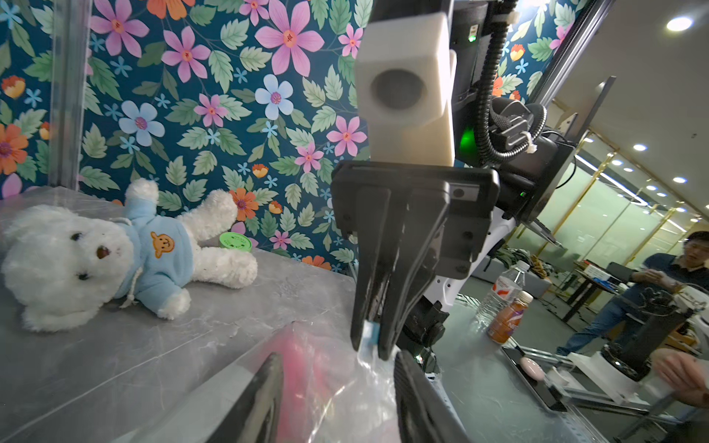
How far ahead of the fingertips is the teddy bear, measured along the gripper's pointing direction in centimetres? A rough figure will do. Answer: 18 centimeters.
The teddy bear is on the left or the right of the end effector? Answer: Left.
